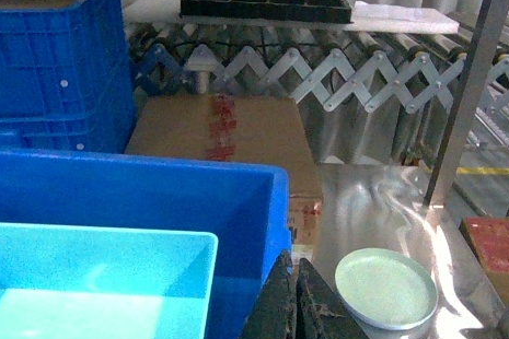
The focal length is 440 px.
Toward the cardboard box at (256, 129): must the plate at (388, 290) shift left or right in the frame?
Left
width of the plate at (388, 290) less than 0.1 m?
No
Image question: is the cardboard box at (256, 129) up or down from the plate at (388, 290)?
Up
